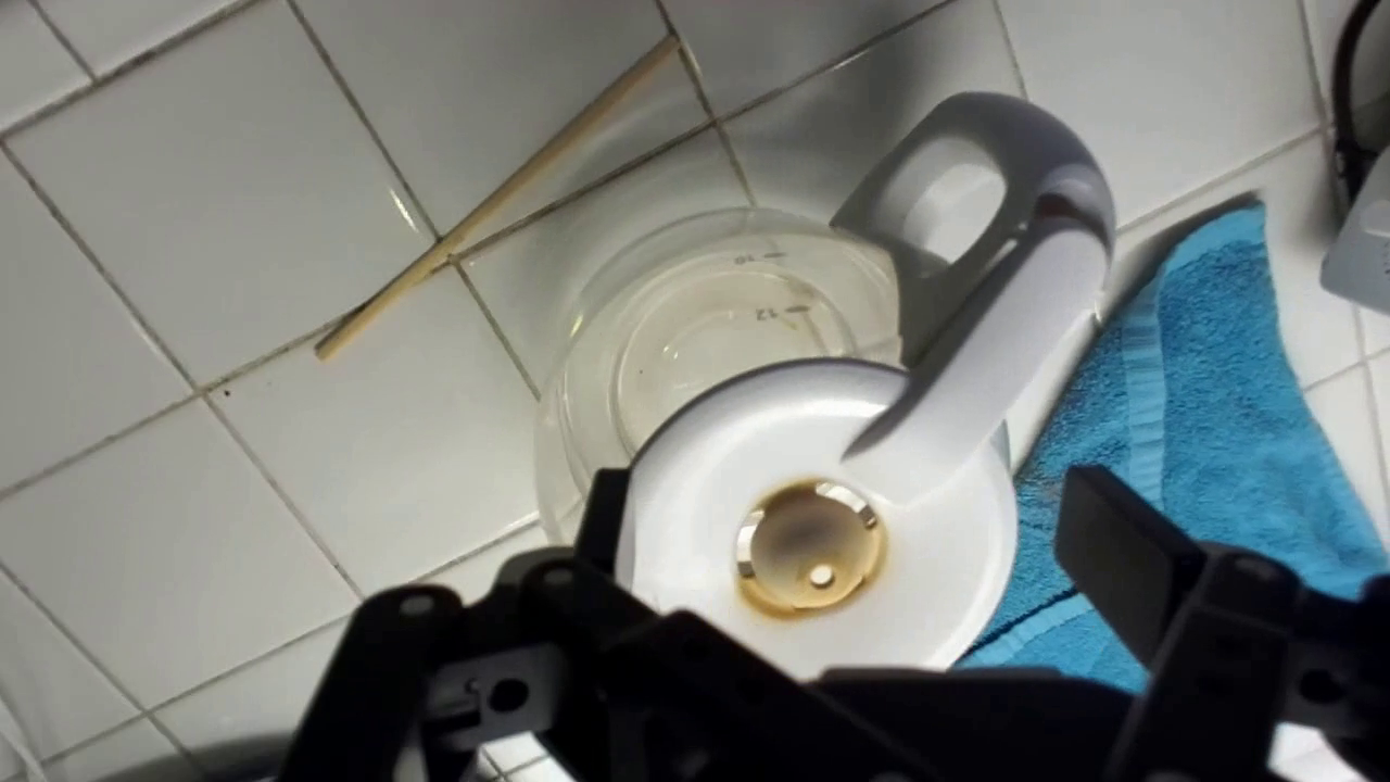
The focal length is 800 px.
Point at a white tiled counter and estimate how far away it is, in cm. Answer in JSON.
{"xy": [402, 489], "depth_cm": 33.0}
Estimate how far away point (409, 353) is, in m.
0.310
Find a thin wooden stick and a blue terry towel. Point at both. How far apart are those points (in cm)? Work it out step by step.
Thin wooden stick: at (500, 200), depth ≈ 29.2 cm
Blue terry towel: at (1205, 392), depth ≈ 33.9 cm
Gap across the image ≈ 29.7 cm
Depth gap = 33.9 − 29.2 = 4.7 cm
Straight-line distance = √(gap across the image² + depth gap²) = √(29.7² + 4.7²) = 30.1 cm
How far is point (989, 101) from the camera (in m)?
0.227
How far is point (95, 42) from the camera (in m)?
0.264
